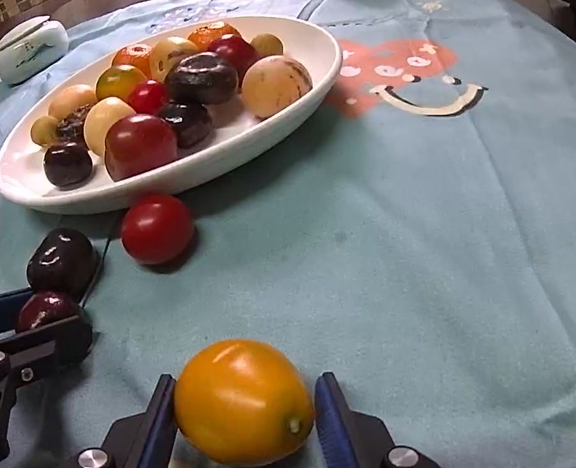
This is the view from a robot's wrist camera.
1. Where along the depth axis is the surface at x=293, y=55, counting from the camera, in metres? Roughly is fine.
Around 0.28 metres.
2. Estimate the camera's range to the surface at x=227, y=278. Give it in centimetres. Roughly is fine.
Around 16 centimetres.
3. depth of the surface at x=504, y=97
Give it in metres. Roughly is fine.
Around 0.22 metres.
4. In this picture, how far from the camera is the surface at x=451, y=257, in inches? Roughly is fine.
Around 6 inches.
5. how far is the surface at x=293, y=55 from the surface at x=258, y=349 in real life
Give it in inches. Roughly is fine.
Around 10 inches.
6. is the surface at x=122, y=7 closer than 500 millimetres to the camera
No.
